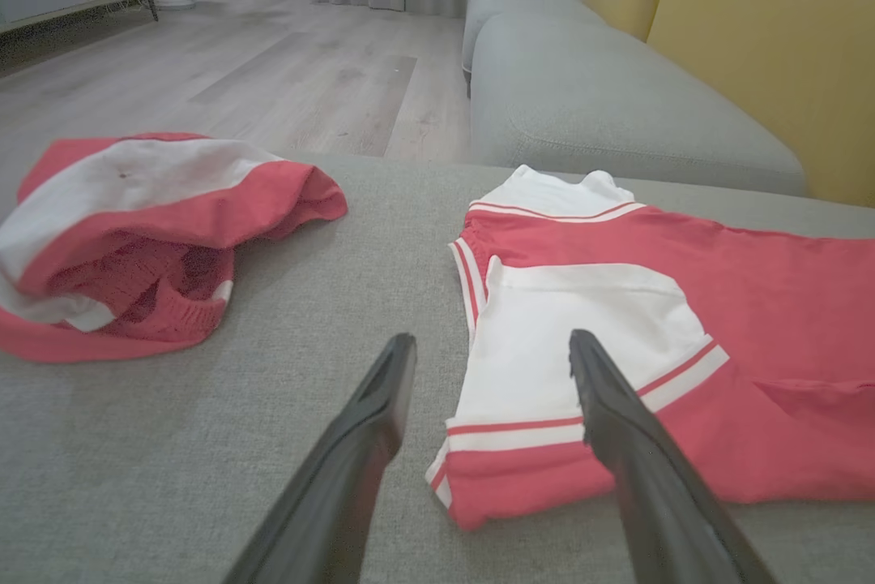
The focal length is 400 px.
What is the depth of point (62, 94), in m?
1.299
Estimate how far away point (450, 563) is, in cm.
16.0
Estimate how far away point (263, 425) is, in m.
0.188
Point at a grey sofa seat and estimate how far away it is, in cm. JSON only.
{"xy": [586, 104], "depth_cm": 66.8}
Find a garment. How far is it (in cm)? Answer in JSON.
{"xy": [104, 264], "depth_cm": 17.6}
